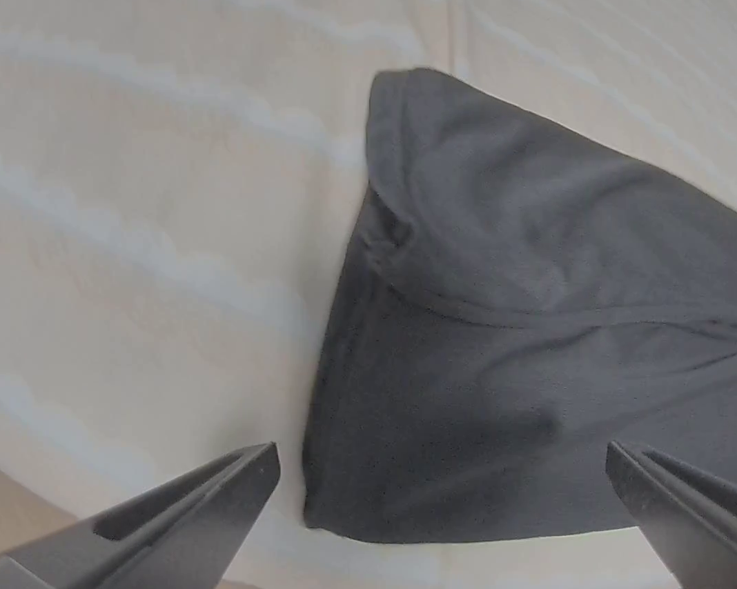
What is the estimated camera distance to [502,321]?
135 millimetres

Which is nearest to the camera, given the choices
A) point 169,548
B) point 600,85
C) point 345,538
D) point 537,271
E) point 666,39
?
point 169,548

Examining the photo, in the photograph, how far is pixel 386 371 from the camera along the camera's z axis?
0.413ft

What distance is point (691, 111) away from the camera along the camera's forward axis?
8.35 inches

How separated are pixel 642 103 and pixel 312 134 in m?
0.25

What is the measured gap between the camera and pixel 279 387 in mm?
126

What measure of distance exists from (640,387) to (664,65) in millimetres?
312

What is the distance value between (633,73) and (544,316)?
24.4cm

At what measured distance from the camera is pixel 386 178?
134 millimetres

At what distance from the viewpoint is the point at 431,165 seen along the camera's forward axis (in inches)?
5.50

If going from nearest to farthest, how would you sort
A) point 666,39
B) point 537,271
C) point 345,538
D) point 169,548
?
point 169,548 → point 345,538 → point 537,271 → point 666,39

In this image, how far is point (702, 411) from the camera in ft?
0.43

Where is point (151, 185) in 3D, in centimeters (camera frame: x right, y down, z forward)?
(-9.2, -4.3, 13.7)

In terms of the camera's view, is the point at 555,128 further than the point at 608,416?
Yes

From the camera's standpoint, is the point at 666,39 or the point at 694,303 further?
the point at 666,39

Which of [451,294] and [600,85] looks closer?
[451,294]

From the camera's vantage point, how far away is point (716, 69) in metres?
0.25

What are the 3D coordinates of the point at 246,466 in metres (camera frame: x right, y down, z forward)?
(-0.032, 0.043, 0.085)

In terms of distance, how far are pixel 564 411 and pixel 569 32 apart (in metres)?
0.27

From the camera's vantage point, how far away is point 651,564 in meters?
0.12

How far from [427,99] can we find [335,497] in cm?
16.3

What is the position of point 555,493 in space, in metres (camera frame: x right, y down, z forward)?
(0.073, 0.083, 0.122)

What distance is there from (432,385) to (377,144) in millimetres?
97
